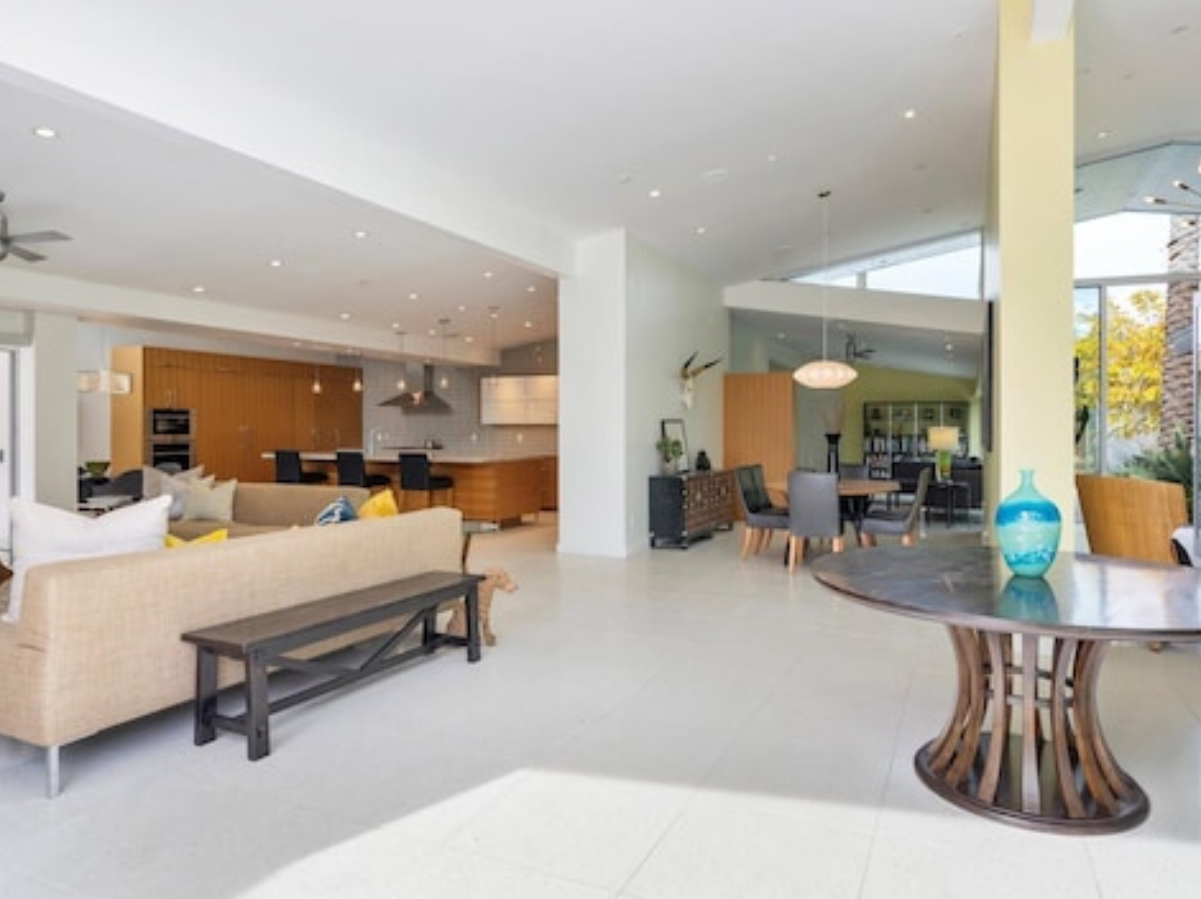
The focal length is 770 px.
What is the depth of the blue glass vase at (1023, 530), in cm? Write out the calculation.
Edge pixels: (1027, 469), (1027, 578)
True size ~ 34.6 cm
Apparent size = 578 - 469 = 109 px
Distance = focal length * true size / apparent size = 770 * 34.6 / 109 = 244.4 cm
